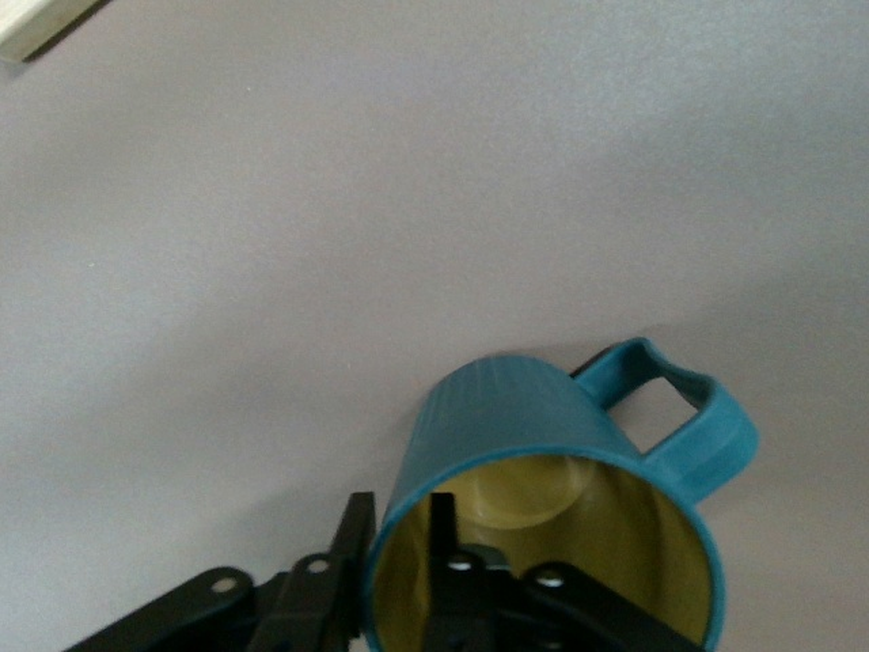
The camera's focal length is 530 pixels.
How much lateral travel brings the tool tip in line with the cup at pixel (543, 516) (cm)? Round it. 5 cm to the right
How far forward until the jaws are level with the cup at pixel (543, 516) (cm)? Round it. ~3 cm
